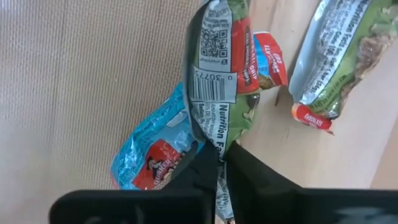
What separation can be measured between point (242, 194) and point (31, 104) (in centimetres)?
14.1

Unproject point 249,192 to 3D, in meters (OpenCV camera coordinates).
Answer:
(0.015, 0.025, 0.063)

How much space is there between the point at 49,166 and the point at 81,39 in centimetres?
8.7

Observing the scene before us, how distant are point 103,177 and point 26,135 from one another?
57 mm

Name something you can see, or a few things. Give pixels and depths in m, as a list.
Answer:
- light-blue bar (155, 149): 0.112 m
- green bar (339, 56): 0.108 m
- green-and-red wrapped bar (214, 68): 0.083 m

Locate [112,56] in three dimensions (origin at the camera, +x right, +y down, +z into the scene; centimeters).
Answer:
(-5.4, -3.5, 12.5)

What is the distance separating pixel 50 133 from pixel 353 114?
201 mm

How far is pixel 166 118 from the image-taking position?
111 millimetres

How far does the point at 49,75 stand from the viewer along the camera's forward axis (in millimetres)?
126

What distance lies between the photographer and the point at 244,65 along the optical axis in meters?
0.083

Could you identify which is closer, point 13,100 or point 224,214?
point 224,214

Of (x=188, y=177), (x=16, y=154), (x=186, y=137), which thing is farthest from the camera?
(x=16, y=154)

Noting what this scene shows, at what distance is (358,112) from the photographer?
0.438 feet

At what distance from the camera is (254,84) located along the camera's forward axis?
0.280 ft

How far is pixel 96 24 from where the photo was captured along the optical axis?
0.399ft

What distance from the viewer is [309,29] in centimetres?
12.3

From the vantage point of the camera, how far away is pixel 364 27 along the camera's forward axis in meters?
0.107
